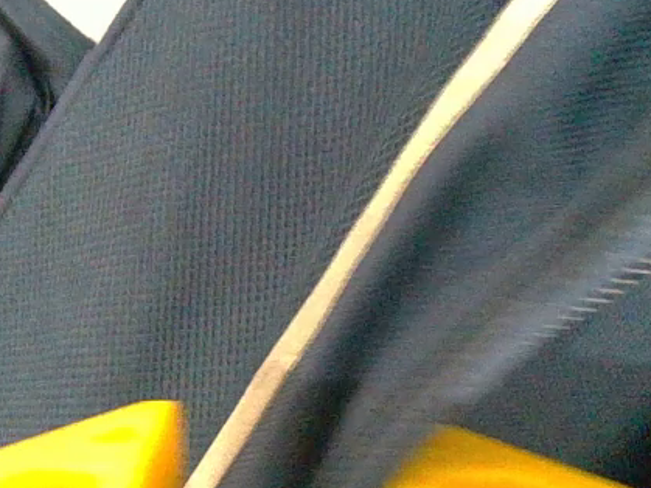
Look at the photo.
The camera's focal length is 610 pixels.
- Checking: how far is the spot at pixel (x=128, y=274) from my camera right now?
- I'd say 13.3 cm.
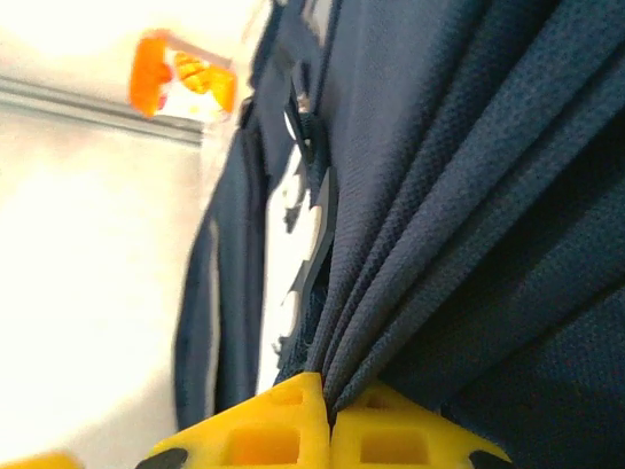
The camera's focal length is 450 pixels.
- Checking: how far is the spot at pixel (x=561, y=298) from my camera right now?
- I'd say 6.1 cm.
